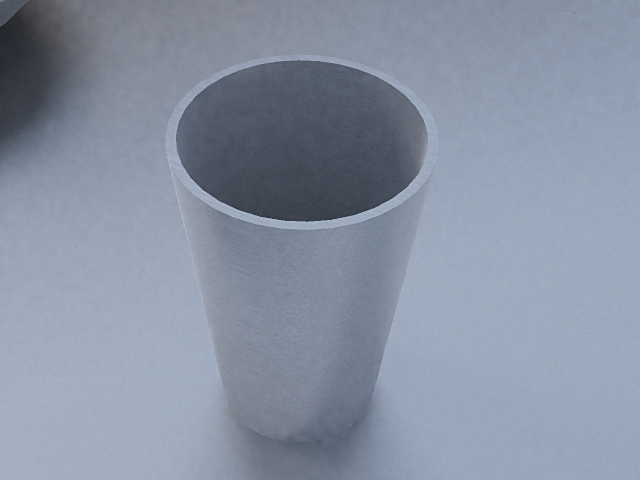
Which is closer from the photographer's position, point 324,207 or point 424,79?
point 324,207

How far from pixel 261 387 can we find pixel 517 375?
10.1 centimetres

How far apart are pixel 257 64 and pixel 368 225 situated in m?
0.075

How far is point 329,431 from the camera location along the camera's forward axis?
36.5 cm

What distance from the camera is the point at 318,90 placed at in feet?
1.108

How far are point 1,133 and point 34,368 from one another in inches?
5.42

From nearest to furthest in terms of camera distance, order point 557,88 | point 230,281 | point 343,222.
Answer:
point 343,222 < point 230,281 < point 557,88

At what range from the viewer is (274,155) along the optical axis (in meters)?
0.352

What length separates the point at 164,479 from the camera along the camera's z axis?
13.98 inches

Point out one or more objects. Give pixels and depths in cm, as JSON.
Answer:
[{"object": "cup", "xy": [298, 277], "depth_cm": 29.4}]

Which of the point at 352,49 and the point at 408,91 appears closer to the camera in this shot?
the point at 408,91

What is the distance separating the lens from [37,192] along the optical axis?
1.484 feet

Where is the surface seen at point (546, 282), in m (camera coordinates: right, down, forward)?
(0.089, 0.017, 0.422)

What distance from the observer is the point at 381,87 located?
0.327 meters

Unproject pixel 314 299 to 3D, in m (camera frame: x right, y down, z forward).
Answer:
(-0.002, 0.017, 0.303)

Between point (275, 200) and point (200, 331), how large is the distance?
0.067 metres

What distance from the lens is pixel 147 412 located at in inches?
14.72

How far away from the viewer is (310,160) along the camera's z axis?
355 mm
